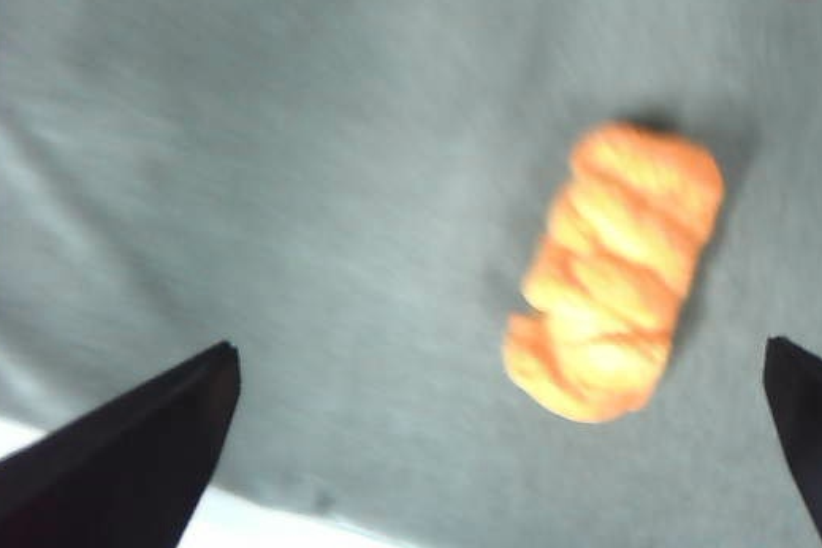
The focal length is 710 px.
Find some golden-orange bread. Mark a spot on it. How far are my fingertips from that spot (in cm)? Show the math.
Where the fingertips would meet: at (506, 362), depth ~ 12.3 cm
Golden-orange bread: at (631, 225), depth ~ 24.7 cm
Forward = object depth - fingertip depth = 24.7 - 12.3 = 12.4 cm
Right of the fingertips ~ 4.4 cm
Down from the fingertips ~ -1.8 cm
Straight-line distance = sqrt(forward**2 + right**2 + down**2) = sqrt(12.4**2 + 4.4**2 + (-1.8)**2) = 13.3 cm
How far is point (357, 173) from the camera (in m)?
0.322
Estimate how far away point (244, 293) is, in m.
0.334
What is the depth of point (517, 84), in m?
0.304
